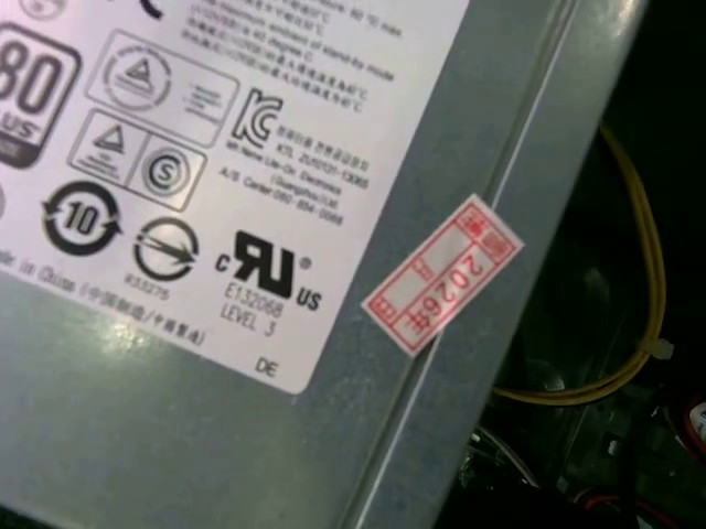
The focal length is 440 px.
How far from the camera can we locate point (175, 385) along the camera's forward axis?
0.130 feet

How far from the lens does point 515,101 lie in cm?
4.2

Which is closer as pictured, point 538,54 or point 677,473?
point 538,54

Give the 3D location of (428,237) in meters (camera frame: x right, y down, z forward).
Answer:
(0.007, -0.003, 0.041)

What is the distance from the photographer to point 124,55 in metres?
0.041

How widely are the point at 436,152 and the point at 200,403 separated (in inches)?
1.26

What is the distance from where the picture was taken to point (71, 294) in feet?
0.130

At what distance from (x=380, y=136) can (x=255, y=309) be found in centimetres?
2.0

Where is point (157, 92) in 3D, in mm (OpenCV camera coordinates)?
(-18, -17, 41)

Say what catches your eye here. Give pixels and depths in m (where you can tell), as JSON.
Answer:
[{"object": "small red-and-white sticker", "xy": [441, 272], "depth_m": 0.041}, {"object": "grey metal power-supply box", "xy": [167, 442], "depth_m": 0.039}, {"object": "yellow cable", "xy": [651, 277]}]

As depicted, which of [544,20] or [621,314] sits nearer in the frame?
[544,20]

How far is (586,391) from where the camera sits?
131 mm

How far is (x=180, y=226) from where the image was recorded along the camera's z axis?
0.132 feet

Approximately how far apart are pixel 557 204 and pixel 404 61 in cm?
2.0

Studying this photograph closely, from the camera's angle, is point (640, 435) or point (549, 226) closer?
point (549, 226)

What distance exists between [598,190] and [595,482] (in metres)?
0.128

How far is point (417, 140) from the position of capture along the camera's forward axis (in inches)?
1.63

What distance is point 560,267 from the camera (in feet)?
0.651
